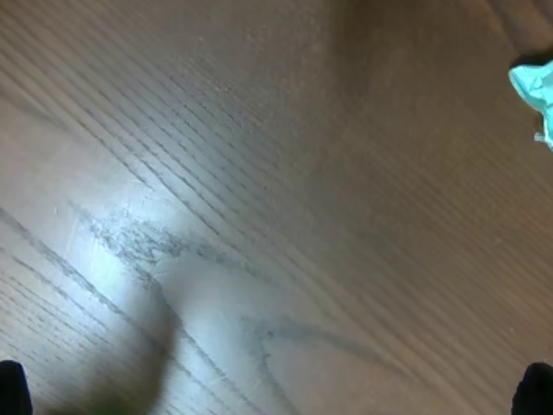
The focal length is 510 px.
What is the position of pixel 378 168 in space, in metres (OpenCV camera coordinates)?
(0.057, -0.022, 0.286)

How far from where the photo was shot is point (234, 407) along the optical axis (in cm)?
32.7

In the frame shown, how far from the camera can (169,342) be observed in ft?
1.034

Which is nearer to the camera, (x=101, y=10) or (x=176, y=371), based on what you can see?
(x=101, y=10)

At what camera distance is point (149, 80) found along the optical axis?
0.898 feet

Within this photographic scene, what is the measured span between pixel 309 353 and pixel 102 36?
21.9 centimetres

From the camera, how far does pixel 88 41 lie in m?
0.269

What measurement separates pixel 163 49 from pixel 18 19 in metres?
0.078

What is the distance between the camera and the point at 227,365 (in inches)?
12.57

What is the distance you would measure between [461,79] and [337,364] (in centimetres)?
18.3

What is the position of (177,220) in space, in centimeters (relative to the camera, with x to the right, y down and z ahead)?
(-5.7, 0.7, 29.4)

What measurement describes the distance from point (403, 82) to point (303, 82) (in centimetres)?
5.4

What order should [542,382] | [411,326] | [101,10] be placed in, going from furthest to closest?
[411,326] → [101,10] → [542,382]

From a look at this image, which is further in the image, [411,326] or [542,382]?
[411,326]

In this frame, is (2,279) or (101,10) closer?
(101,10)

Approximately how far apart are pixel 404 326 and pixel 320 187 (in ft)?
0.336

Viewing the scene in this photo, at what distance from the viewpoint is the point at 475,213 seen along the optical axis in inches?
11.51

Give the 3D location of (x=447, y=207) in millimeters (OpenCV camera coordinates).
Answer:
(97, 0, 291)

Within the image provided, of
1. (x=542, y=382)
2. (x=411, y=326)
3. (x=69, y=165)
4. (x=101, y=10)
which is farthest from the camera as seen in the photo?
(x=411, y=326)

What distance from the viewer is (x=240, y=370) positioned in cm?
32.0

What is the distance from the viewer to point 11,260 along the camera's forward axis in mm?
301

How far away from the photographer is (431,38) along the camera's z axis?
267mm

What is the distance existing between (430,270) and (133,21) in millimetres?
216
